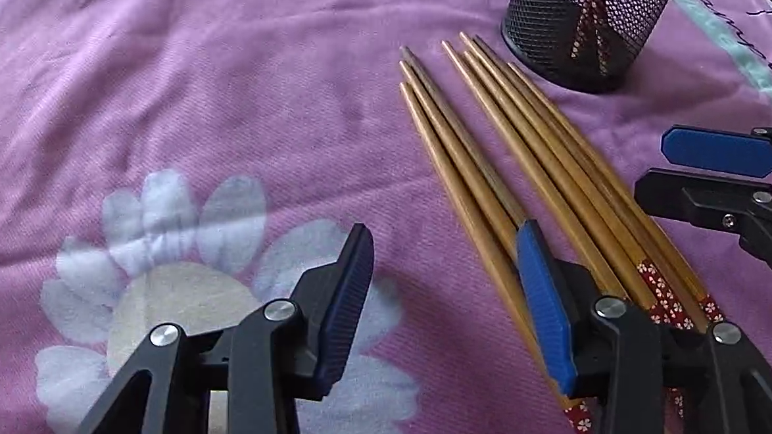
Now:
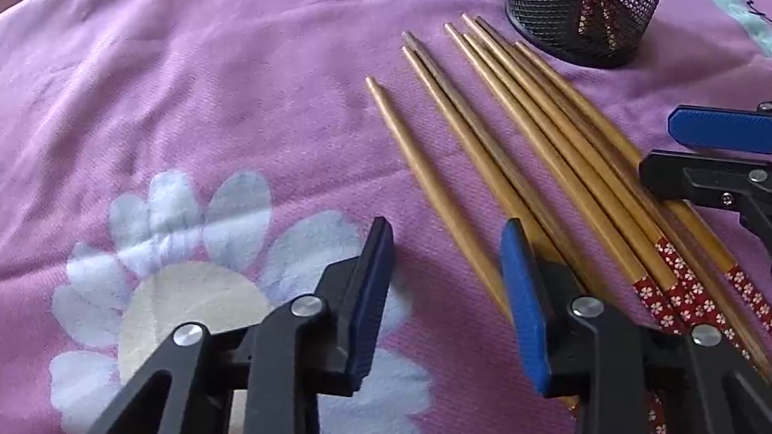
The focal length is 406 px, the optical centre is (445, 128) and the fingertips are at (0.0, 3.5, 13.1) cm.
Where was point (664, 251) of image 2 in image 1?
[648, 271]
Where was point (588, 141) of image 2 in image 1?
[578, 163]
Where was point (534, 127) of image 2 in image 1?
[525, 148]
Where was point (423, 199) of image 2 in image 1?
[416, 213]
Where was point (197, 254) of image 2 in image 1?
[191, 255]
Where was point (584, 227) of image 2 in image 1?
[568, 248]
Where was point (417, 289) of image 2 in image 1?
[407, 300]
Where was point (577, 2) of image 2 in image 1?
[572, 27]
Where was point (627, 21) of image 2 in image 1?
[620, 48]
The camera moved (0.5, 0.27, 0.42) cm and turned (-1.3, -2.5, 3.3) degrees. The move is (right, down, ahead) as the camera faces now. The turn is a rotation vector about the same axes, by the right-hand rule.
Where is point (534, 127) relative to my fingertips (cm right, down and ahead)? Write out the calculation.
Match in image 1: (525, 148)
Lens distortion: small
Corrected for the turn = (525, 148) rotated by (1.3, 2.5, -3.3) degrees = (544, 134)
Disparity in x = 544 - 534 = 10 px
Pixels from centre = 544 - 445 = 99 px
Depth = (focal length * move right - pixels from centre * move ahead) / disparity = (406 * 0.5 - 99 * 0.42) / 10 = (203 - 41.58) / 10 = 161.42 / 10 = 16.1 cm
Right of the camera = (x - centre x) * depth / focal length = (534 - 445) * 16.1 / 406 = 3.5 cm
Down from the camera = (y - centre y) * depth / focal length = (127 - 128) * 16.1 / 406 = 0.0 cm
From the fingertips = (right, down, depth) - fingertips = (3.5, 0.0, 16.1) - (0.0, 3.5, 13.1) = (3.5, -3.5, 3.0) cm
Between the fingers? no
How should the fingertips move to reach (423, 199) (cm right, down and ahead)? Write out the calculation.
Match in image 1: (416, 213)
Lens distortion: small
Corrected for the turn = (416, 213) rotated by (1.3, 2.5, -3.3) degrees = (438, 204)
Disparity in x = 438 - 423 = 15 px
Pixels from centre = 438 - 445 = -7 px
Depth = (focal length * move right - pixels from centre * move ahead) / disparity = (406 * 0.5 - (-7) * 0.42) / 15 = (203 - (-2.94)) / 15 = 205.94 / 15 = 13.7 cm
Right of the camera = (x - centre x) * depth / focal length = (423 - 445) * 13.7 / 406 = -0.7 cm
Down from the camera = (y - centre y) * depth / focal length = (199 - 128) * 13.7 / 406 = 2.4 cm
From the fingertips = (right, down, depth) - fingertips = (-0.7, 2.4, 13.7) - (0.0, 3.5, 13.1) = (-0.7, -1.1, 0.6) cm
Between the fingers? maybe
